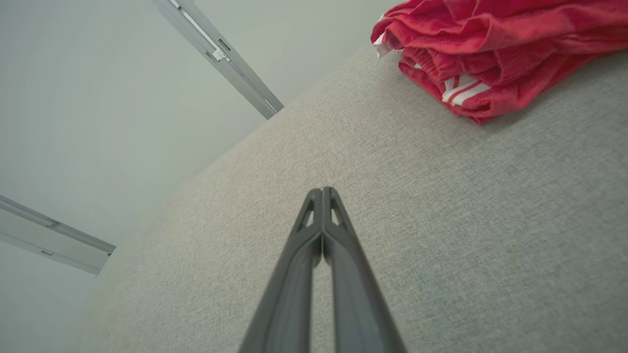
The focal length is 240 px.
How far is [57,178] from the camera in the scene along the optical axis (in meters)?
0.812

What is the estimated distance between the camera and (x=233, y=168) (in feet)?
1.277

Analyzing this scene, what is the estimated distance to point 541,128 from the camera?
151 millimetres

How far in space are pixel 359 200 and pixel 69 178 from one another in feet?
3.612

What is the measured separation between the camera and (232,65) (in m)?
0.689

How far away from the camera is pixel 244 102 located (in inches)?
29.82

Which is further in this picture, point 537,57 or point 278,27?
point 278,27

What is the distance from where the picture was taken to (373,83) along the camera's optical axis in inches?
11.40

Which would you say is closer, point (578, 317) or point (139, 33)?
point (578, 317)

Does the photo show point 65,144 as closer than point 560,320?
No

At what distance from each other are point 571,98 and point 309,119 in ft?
0.829

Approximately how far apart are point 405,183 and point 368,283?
0.137 m

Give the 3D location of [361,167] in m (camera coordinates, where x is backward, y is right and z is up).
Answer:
(-0.219, 0.043, 0.007)

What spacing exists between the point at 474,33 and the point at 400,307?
0.168 meters

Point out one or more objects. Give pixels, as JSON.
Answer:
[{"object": "red garment", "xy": [490, 49]}]

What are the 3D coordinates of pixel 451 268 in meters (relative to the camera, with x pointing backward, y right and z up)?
(-0.140, 0.080, -0.054)

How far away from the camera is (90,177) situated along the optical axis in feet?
2.737

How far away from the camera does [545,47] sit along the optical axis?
137mm
